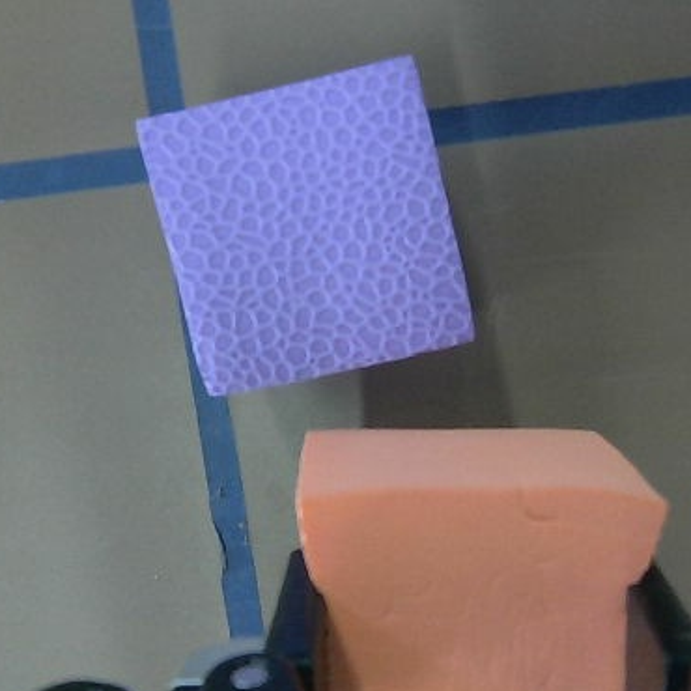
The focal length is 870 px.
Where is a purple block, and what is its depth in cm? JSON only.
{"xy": [301, 198], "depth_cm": 17.8}
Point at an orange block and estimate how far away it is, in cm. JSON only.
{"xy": [475, 555], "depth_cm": 13.8}
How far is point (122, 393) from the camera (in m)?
0.247
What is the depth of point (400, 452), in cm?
15.4
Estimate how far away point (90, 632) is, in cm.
25.8
